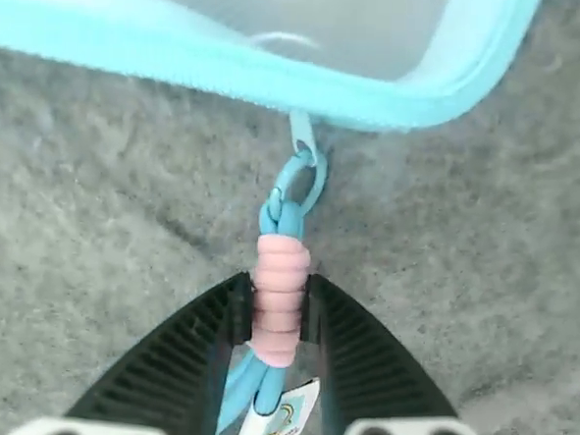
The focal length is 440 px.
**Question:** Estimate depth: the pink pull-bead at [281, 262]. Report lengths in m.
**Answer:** 0.124m

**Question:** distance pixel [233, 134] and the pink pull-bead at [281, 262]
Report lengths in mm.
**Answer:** 40mm

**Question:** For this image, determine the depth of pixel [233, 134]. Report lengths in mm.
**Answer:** 130mm

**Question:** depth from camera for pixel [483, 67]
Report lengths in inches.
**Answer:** 4.4in

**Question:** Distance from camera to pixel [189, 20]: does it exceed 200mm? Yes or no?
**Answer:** No

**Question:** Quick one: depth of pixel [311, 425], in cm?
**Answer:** 17.0cm

